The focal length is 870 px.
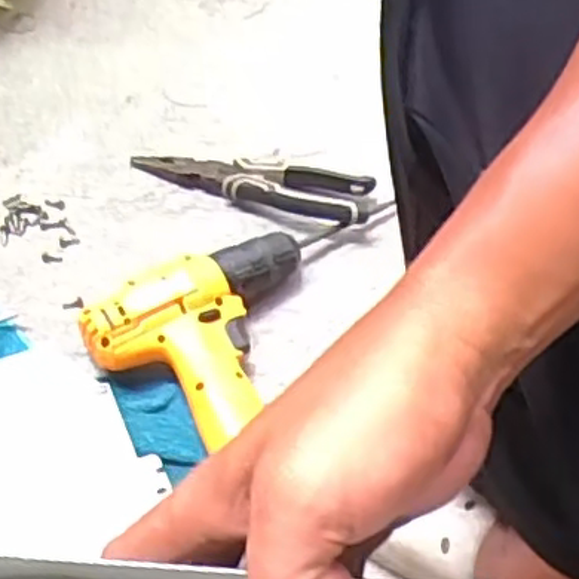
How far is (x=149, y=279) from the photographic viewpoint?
660 mm

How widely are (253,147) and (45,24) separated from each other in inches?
11.31

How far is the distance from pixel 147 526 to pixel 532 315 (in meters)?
0.141

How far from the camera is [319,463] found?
0.233 meters

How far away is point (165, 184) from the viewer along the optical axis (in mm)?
747

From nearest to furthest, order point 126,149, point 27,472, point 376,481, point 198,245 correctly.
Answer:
1. point 376,481
2. point 27,472
3. point 198,245
4. point 126,149

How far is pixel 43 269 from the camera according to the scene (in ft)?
2.306

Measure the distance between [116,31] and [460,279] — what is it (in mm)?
790

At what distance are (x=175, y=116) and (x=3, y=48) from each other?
210 mm

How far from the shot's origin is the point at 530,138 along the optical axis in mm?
290

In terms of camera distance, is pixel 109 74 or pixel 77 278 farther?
pixel 109 74

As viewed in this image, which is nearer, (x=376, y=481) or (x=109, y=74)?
(x=376, y=481)

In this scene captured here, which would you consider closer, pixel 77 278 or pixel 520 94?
pixel 520 94

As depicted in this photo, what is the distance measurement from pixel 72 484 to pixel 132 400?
3.15 inches

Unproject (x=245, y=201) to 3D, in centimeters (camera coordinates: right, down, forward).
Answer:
(-3.8, -7.3, 73.8)

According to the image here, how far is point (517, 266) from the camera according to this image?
27.7 cm

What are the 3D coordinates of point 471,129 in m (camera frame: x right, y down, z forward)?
(0.078, -0.069, 0.400)

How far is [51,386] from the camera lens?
63.0 cm

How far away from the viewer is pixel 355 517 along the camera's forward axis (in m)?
0.236

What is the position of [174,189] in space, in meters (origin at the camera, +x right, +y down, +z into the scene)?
(-0.099, -0.084, 0.747)

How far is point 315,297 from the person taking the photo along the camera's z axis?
71.2 cm

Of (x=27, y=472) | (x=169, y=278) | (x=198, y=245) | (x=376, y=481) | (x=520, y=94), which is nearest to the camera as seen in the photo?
(x=376, y=481)

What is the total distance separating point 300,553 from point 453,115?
0.230 m
